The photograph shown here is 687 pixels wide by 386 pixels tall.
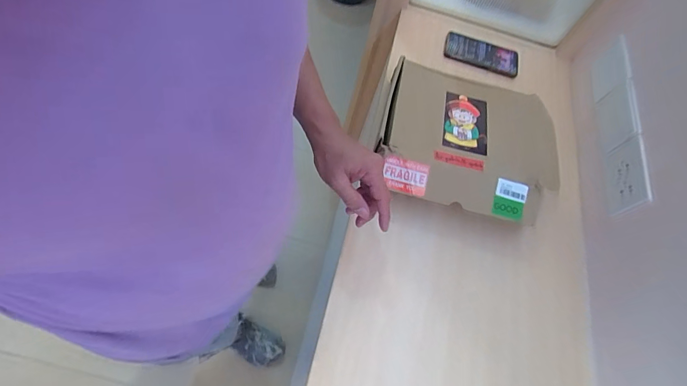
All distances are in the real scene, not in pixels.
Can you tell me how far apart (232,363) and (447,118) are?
1.08 m

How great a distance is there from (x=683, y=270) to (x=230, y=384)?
121.3 centimetres

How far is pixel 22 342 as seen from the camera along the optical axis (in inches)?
45.80

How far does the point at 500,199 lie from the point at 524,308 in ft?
0.57

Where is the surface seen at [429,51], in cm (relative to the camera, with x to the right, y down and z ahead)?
(18.2, -29.8, 77.6)

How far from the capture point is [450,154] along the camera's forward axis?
603 millimetres

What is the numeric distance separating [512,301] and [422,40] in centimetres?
54.3

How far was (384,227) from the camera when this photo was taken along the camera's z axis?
501mm

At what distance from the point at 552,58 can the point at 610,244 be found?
43.7 centimetres

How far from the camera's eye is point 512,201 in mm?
586

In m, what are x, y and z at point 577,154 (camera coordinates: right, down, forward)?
(0.454, -0.075, 0.716)

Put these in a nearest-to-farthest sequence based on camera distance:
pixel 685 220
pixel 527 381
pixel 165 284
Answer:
pixel 165 284 → pixel 685 220 → pixel 527 381

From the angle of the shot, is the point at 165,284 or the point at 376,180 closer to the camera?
the point at 165,284

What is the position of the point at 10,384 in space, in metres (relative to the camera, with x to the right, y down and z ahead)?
(-1.012, 0.581, 1.121)

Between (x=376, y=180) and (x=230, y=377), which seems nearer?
(x=376, y=180)

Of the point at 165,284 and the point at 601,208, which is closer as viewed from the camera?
the point at 165,284

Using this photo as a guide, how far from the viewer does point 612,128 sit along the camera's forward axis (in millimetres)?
640

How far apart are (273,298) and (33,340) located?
0.76 metres

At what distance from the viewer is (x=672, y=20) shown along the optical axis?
0.53 meters

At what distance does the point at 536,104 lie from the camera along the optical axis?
67.8 cm

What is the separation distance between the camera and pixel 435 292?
58.5 cm

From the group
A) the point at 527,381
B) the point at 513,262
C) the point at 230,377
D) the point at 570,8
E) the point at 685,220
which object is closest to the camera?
the point at 685,220

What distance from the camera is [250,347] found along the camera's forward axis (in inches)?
47.38
